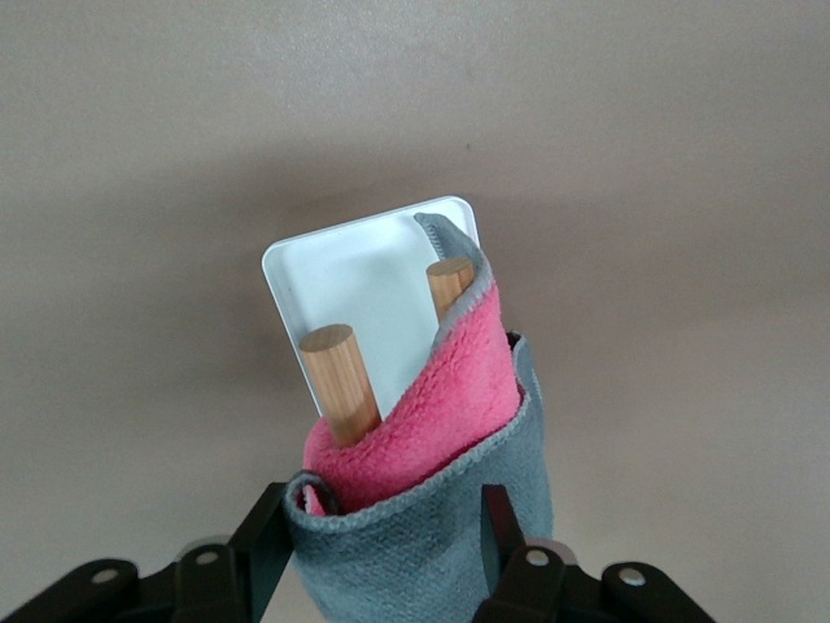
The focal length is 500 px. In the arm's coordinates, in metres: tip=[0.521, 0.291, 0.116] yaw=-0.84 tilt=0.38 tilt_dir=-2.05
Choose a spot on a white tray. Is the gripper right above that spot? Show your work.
White tray: at (355, 273)
Spot straight below the gripper: (387, 507)
Offset right in the picture ~ -0.003 m
Offset up in the picture ~ 0.040 m
Picture right, in the arm's axes = (cos(yaw), sin(yaw)) = (cos(-0.84), sin(-0.84)) = (0.667, -0.745)
Picture up, in the arm's axes = (-sin(yaw), cos(yaw)) = (0.745, 0.667)
Move = offset right * picture right + offset up * picture up = -0.003 * (0.667, -0.745) + 0.040 * (0.745, 0.667) = (0.028, 0.029) m
Goal = tip + move = (0.521, 0.291) + (0.028, 0.029) = (0.549, 0.320) m
Length of the move = sqrt(0.028**2 + 0.029**2) = 0.040 m
Lined up (within 0.02 m)? 0.040 >= 0.02, so no
